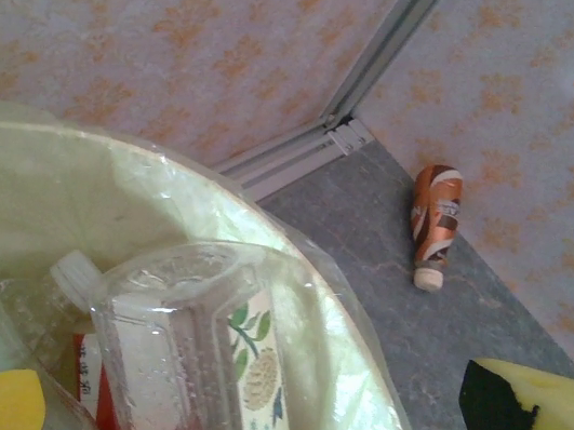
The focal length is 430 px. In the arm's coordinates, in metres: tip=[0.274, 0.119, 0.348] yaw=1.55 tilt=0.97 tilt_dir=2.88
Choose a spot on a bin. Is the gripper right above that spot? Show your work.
Bin: pixel (35, 191)
Going straight down, the gripper lands at: (190, 405)
Error right in the image: about -0.071 m
Error up in the image: about 0.086 m
Image right, in the arm's axes = (cos(yaw), sin(yaw)) = (cos(1.55), sin(1.55)) = (0.021, 1.000)
Image up, in the arm's axes = (-sin(yaw), cos(yaw)) = (-1.000, 0.021)
Move = error right * image right + error up * image up = -0.071 * (0.021, 1.000) + 0.086 * (-1.000, 0.021) = (-0.087, -0.069) m
Goal = tip + move = (0.274, 0.119) + (-0.087, -0.069) = (0.187, 0.050) m
Length of the move = sqrt((-0.087)^2 + (-0.069)^2) = 0.111 m
Lined up (within 0.02 m)? 0.111 >= 0.02, so no
